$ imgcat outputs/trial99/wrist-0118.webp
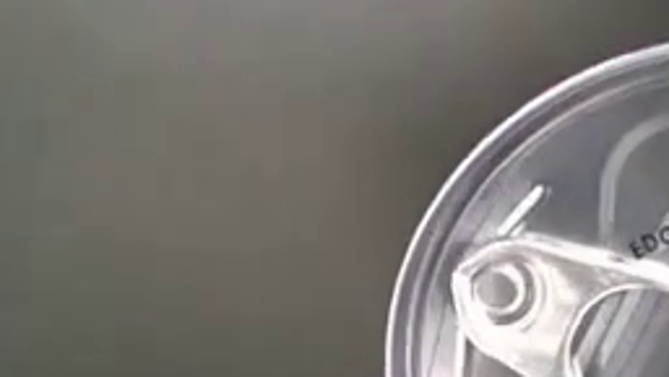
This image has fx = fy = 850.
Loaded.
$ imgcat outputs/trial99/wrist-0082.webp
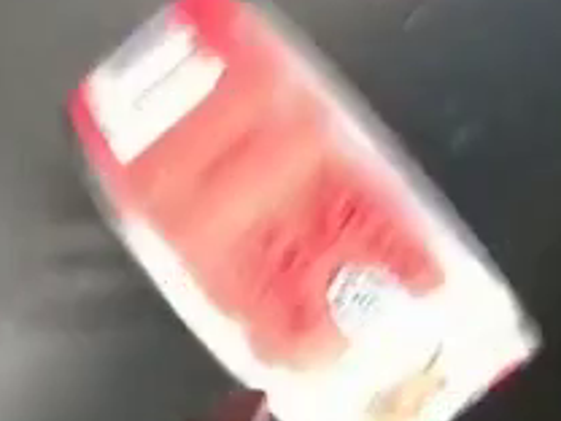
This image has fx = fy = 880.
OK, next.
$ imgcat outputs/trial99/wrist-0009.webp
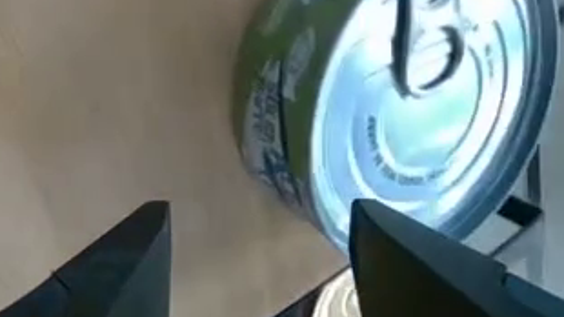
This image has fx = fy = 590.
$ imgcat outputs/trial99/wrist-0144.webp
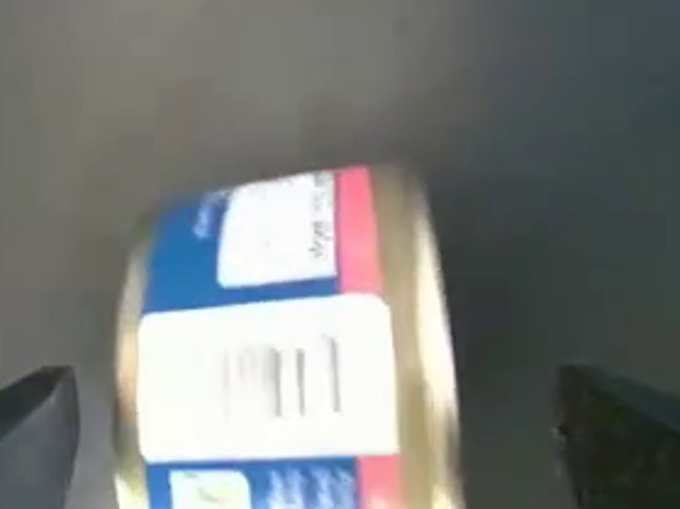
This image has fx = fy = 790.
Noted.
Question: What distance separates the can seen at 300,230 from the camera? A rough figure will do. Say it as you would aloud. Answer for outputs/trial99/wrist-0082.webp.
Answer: Five inches.

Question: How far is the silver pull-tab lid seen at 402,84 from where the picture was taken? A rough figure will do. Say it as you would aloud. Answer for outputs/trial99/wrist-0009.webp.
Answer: Six inches.

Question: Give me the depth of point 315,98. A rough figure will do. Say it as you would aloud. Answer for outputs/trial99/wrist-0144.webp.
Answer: Seven inches.

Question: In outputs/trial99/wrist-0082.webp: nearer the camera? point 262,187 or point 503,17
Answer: Point 262,187.

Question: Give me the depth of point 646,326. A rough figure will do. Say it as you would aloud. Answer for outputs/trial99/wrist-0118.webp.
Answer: Five inches.

